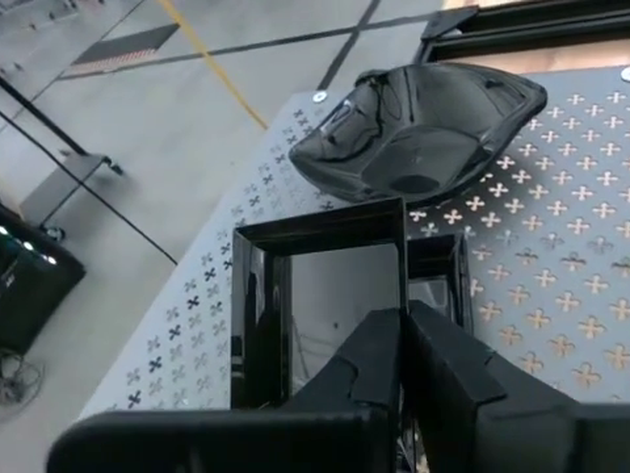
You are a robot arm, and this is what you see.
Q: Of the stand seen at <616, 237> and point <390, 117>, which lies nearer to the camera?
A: stand seen at <616, 237>
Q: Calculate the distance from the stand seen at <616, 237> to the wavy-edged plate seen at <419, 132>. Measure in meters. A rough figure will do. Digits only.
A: 0.09
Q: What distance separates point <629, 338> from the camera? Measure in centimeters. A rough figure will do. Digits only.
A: 12
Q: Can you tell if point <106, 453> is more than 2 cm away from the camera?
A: Yes
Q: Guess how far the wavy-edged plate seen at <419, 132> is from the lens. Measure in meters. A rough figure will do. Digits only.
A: 0.18
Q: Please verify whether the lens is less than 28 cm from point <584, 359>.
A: Yes
